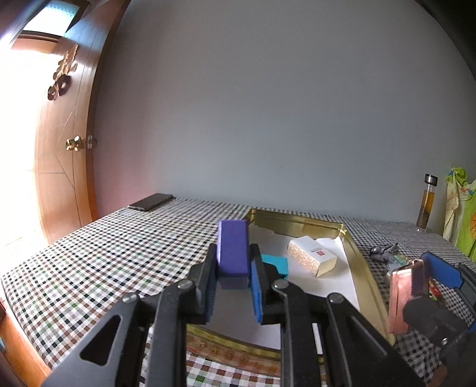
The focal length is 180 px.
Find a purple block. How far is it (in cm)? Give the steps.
Position in the image: (233, 246)
Endpoints: (233, 219), (233, 288)
Apparent size = 288 - 219 = 69 px
Physical size ≈ 4.3 cm
Distance = focal length × physical size / apparent size = 180 × 4.3 / 69 = 11.2 cm
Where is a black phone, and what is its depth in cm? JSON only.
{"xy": [151, 202], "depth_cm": 50.3}
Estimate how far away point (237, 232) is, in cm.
11.0
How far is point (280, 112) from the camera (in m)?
0.497
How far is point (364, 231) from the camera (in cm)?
41.0
